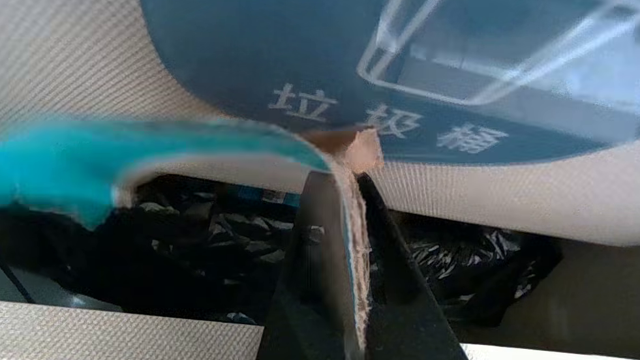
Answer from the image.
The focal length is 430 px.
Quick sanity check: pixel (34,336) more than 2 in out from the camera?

Yes

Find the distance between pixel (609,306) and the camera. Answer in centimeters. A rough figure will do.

27 cm

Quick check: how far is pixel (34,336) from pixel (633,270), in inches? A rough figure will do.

12 in

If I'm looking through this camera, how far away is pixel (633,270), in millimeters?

258 mm

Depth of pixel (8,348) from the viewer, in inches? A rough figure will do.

4 in

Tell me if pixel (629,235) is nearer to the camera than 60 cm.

Yes

